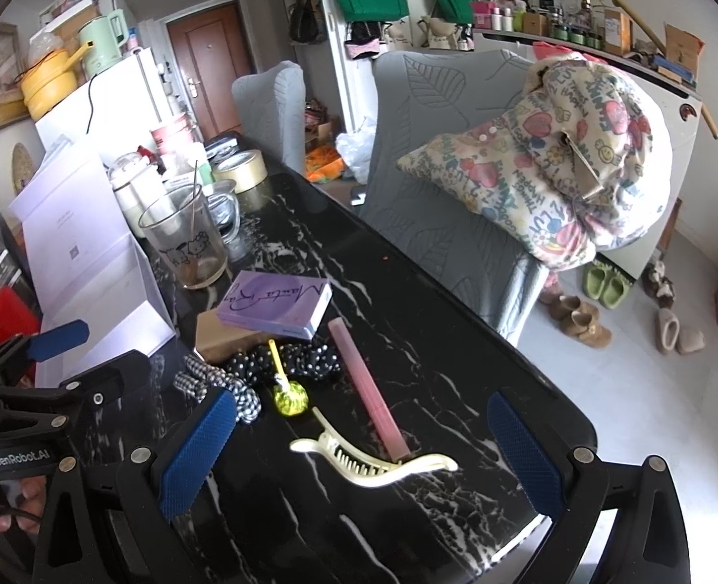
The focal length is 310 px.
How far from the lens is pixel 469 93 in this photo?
374 millimetres

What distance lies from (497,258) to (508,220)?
9.8 centimetres

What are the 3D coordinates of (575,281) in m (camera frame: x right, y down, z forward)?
(0.997, -0.055, 1.157)

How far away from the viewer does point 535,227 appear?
0.284m

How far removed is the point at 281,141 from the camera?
607 millimetres

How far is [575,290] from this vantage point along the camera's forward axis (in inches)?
44.27

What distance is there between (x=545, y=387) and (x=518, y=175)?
0.214 m

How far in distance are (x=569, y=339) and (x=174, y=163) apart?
1.357 m

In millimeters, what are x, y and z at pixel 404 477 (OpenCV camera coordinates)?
(31, 126, 180)

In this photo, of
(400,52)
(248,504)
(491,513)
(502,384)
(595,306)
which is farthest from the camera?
(595,306)

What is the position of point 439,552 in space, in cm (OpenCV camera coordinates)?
(5.2, 16.7, 13.8)

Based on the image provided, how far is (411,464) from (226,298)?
194 millimetres

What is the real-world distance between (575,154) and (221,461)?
16.48 inches

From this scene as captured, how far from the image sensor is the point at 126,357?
4.48 inches

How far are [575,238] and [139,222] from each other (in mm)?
488

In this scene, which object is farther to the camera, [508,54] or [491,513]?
[508,54]

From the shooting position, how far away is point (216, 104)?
294.1 cm

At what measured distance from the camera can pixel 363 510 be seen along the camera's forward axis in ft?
0.547

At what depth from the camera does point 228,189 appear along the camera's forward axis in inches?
16.23

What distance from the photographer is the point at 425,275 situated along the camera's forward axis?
309mm

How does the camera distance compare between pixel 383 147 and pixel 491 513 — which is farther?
pixel 383 147

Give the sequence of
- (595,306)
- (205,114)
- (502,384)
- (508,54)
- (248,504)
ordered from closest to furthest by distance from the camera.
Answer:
(248,504) < (502,384) < (508,54) < (595,306) < (205,114)

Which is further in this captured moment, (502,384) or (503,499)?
(502,384)
